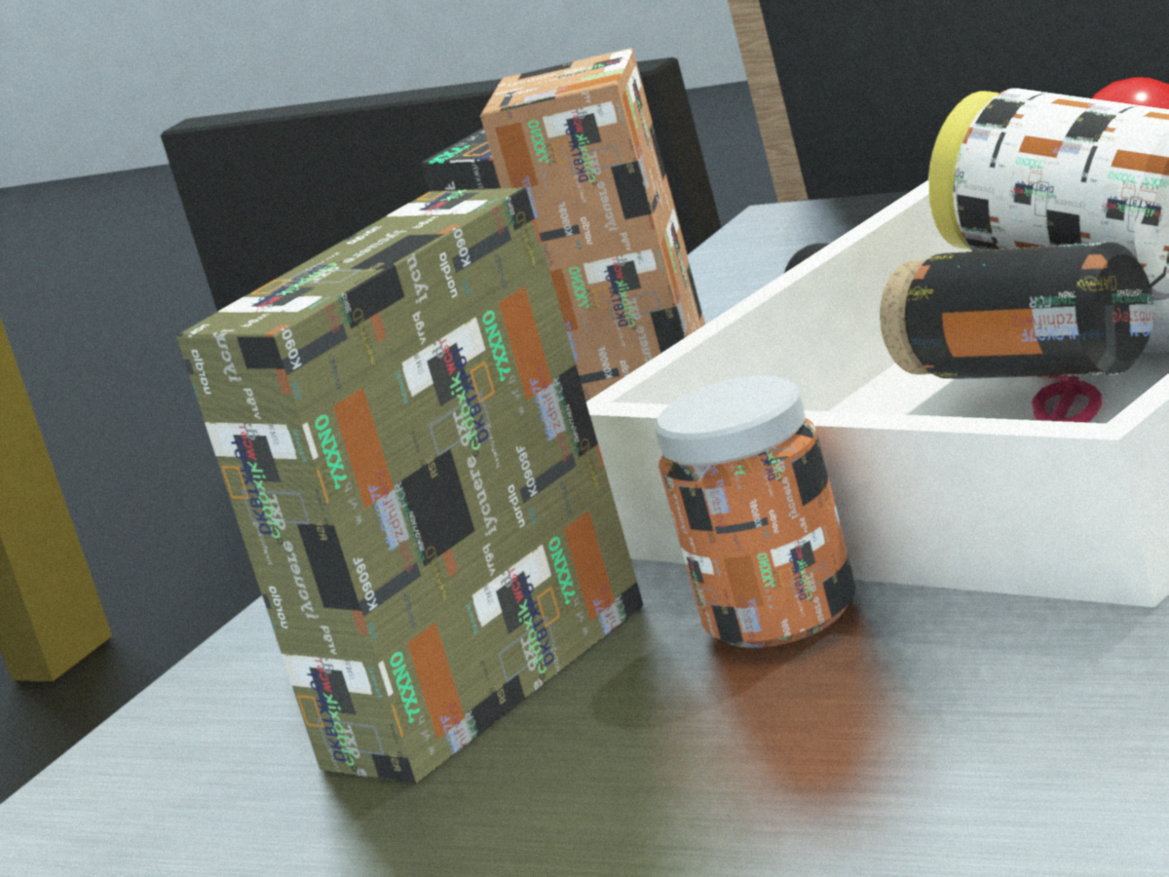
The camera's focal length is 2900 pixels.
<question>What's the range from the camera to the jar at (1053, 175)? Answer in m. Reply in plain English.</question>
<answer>The distance from the camera to the jar at (1053, 175) is 1.37 m.</answer>
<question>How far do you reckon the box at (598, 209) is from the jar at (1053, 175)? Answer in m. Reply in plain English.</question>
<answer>The box at (598, 209) and the jar at (1053, 175) sit about 0.22 m from each other.</answer>
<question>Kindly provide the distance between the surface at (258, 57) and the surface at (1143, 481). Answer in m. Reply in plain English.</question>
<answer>From the surface at (258, 57) to the surface at (1143, 481) it is 4.29 m.</answer>
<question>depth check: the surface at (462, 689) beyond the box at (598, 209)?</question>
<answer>no</answer>
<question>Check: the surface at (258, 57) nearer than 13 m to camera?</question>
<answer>yes</answer>
